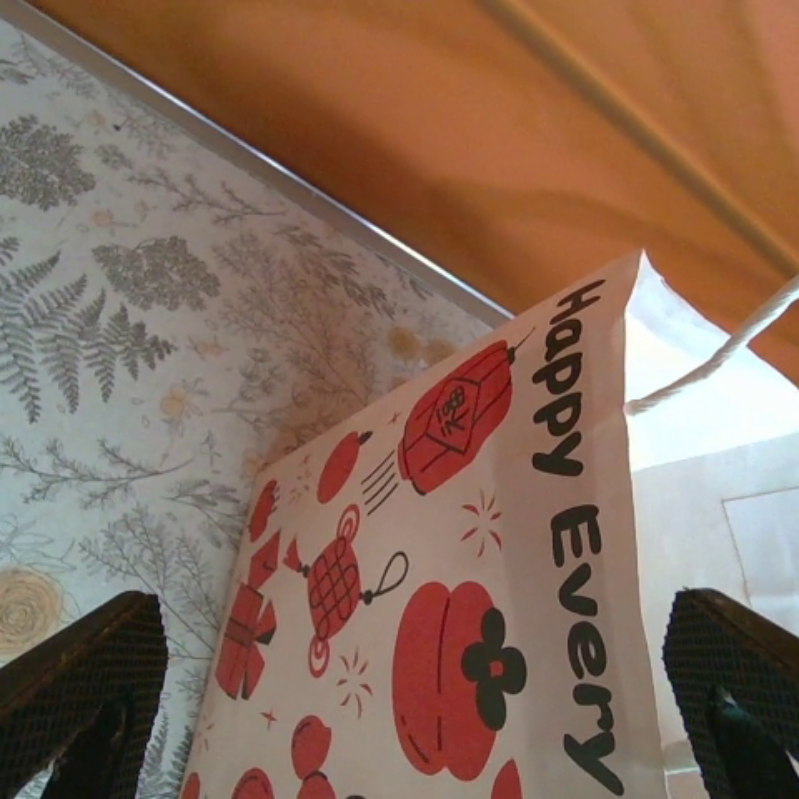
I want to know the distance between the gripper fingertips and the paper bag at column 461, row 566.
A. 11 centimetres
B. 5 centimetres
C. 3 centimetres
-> A.
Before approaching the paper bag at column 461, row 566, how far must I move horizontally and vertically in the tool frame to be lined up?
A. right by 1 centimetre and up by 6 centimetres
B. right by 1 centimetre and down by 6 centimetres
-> B.
